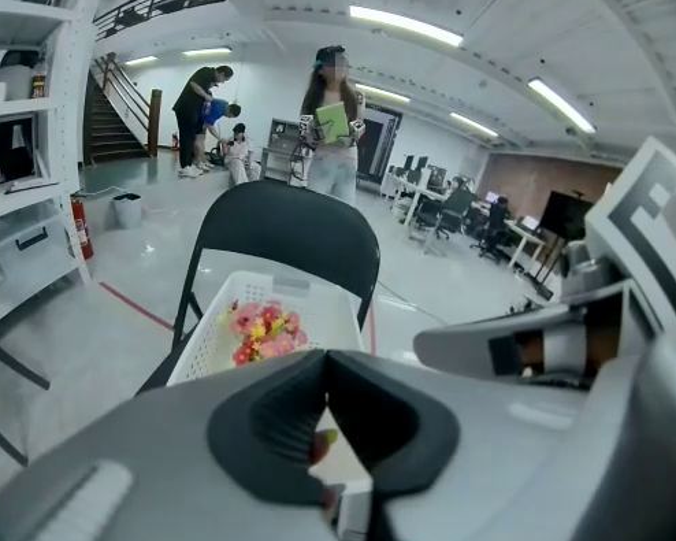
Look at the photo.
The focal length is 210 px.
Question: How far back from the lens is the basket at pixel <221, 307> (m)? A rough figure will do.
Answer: 0.3

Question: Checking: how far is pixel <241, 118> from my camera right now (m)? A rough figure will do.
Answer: 3.2

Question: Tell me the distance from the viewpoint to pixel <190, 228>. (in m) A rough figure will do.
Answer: 1.6

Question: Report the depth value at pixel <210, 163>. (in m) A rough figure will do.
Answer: 2.8

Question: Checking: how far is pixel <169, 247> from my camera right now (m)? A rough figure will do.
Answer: 1.3

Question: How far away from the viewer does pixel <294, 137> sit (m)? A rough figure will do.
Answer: 3.4

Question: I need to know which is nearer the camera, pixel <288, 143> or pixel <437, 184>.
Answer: pixel <437, 184>

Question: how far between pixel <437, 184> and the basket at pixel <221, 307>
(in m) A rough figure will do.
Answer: 3.4

